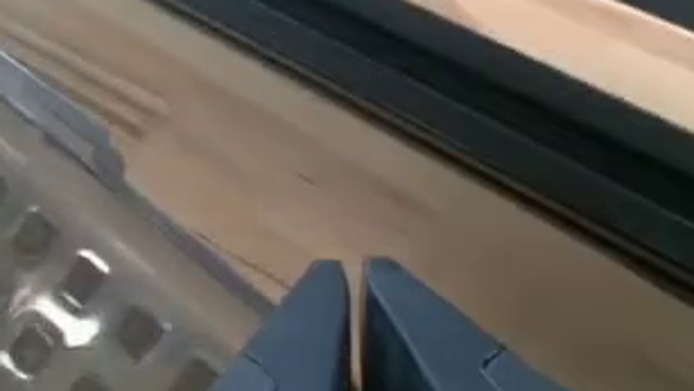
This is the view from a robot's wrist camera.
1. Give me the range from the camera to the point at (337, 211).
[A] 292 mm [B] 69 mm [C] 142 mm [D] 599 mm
C
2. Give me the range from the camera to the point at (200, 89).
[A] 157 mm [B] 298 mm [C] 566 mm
A
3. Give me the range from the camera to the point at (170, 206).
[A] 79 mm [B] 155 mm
B
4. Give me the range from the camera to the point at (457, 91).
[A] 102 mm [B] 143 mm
B
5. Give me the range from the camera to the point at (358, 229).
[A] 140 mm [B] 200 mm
A
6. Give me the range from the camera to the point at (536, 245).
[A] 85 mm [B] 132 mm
B
